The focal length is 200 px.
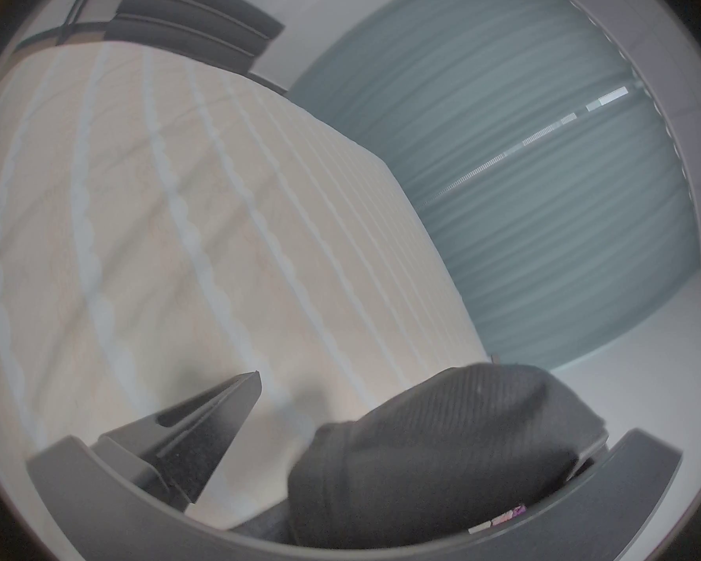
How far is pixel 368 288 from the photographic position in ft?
0.989

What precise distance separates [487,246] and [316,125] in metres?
1.278

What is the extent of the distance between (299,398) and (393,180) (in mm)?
1083

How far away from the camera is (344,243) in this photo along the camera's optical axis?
11.99 inches

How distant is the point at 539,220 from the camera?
0.996 metres

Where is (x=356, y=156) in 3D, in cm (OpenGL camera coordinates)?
(2.0, 43.2, -64.3)

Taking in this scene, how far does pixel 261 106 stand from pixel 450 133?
130.5 cm

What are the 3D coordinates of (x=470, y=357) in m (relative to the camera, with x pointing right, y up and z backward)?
(0.446, -0.289, -0.668)

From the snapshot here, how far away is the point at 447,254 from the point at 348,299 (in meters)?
1.315

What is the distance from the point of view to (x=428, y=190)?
127.2 cm

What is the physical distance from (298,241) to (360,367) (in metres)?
0.157

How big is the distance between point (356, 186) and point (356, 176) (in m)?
0.071

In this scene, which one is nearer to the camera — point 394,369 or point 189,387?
point 189,387

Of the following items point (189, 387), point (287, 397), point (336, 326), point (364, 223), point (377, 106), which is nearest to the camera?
point (189, 387)

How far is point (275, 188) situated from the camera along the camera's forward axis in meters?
0.232

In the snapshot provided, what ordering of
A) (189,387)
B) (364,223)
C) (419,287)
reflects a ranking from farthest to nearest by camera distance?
1. (419,287)
2. (364,223)
3. (189,387)

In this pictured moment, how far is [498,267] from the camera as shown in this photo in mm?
1216

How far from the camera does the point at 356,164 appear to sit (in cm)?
57.7

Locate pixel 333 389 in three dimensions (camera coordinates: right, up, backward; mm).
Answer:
(-16, -102, -177)

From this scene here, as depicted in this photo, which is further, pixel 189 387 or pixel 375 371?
pixel 375 371

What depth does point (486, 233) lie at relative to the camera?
3.903ft

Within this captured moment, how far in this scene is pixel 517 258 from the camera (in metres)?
1.136

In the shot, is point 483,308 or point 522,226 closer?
point 522,226
